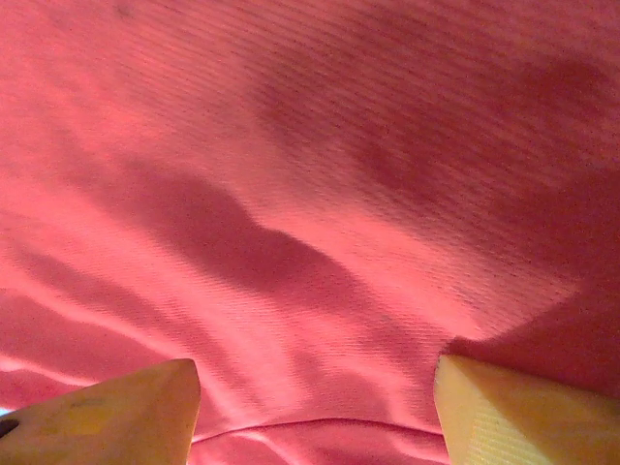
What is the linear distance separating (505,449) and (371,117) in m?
0.063

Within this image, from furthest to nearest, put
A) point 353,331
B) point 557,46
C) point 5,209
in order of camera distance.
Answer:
1. point 5,209
2. point 353,331
3. point 557,46

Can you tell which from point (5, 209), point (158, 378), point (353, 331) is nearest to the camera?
point (158, 378)

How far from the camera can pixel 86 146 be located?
110 millimetres

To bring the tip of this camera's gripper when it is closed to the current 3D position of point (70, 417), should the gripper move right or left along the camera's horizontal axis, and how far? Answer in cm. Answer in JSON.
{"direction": "left", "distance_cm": 4.5}

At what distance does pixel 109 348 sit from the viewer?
0.166m

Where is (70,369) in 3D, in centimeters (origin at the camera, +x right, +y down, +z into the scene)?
(-12.0, 6.8, 18.5)

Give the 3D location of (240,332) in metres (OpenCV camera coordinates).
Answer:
(-0.023, 0.033, 0.123)

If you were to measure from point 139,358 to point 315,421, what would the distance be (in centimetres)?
8.1

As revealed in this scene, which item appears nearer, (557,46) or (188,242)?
(557,46)

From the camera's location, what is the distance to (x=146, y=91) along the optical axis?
0.092 meters

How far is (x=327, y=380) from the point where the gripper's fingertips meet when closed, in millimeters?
26

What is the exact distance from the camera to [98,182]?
115mm

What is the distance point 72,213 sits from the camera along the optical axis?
12.8cm

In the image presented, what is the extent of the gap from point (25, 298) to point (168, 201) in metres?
0.121

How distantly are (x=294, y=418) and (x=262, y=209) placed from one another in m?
0.082

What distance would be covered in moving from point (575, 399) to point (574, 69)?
0.058 m

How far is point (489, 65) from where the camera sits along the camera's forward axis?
63 mm

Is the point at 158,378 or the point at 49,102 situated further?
the point at 49,102

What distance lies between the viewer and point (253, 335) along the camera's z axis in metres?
0.121

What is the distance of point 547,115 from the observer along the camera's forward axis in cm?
6.3

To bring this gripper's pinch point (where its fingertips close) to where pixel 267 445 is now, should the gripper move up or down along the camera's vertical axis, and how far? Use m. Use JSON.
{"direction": "down", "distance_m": 0.050}

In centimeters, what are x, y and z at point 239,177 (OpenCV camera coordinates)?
(-1.8, -1.3, 9.4)

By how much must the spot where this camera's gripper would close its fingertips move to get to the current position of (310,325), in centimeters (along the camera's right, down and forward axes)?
(-0.2, -0.9, 1.6)

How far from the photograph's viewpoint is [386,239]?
8.6 centimetres

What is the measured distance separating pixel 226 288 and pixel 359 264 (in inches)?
1.78
